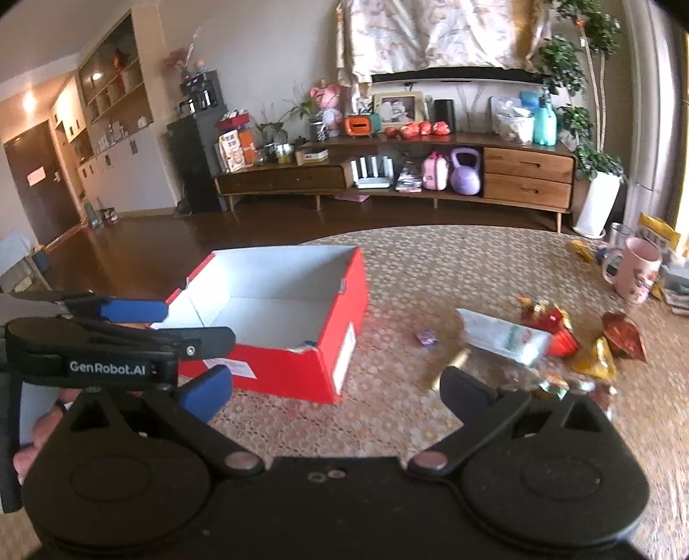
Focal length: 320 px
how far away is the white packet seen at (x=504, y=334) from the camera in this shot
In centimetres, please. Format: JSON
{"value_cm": 34.9}
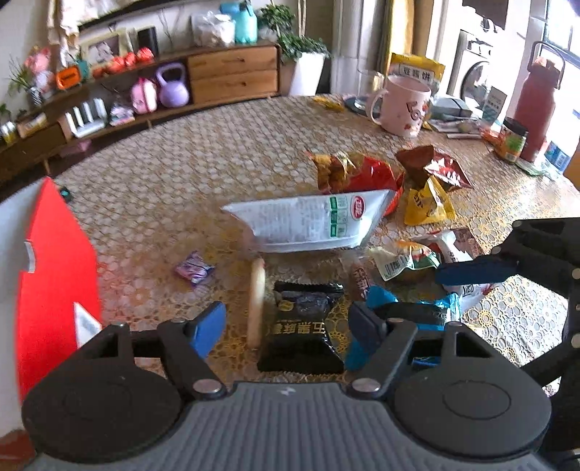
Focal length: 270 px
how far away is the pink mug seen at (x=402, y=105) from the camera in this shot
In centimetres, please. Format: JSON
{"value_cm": 38.2}
